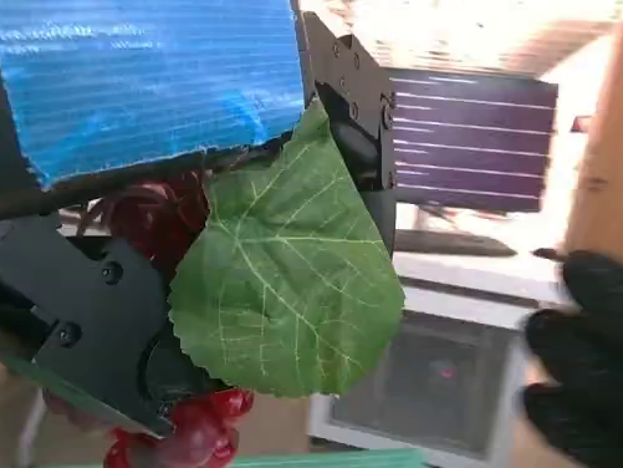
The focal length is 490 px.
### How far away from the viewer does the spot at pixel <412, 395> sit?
About 1.44 m.

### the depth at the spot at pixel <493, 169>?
About 1.42 m.

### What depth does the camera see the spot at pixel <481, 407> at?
About 1.41 m.

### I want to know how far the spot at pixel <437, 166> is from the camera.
About 1.43 m.

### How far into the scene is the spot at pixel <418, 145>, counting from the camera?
About 1.41 m.

